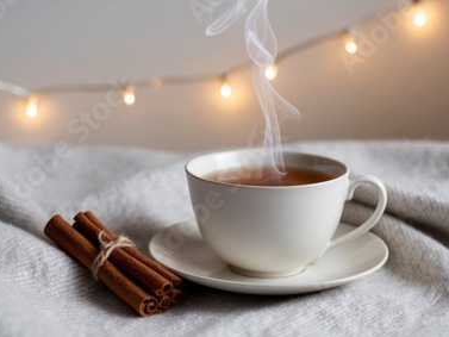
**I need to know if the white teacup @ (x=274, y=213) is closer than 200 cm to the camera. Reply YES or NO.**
YES

